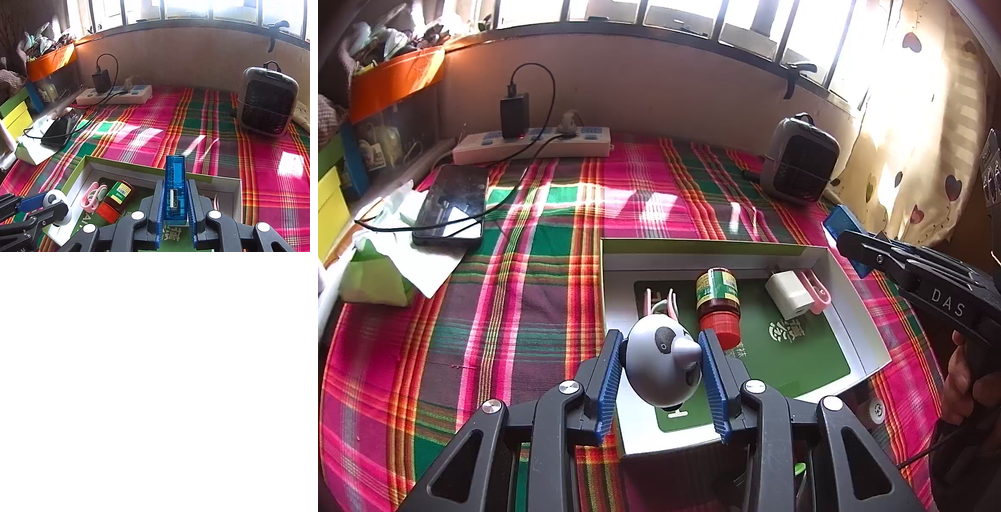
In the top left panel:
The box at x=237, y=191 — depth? I'd estimate 170 mm.
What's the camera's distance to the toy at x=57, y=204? Its depth is about 137 mm.
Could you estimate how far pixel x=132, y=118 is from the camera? I'd say 376 mm.
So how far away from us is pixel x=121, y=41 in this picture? 480 mm from the camera.
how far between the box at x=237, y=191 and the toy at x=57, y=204 Best guess: 218 mm.
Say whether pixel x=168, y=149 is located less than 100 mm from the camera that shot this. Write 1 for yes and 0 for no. 0
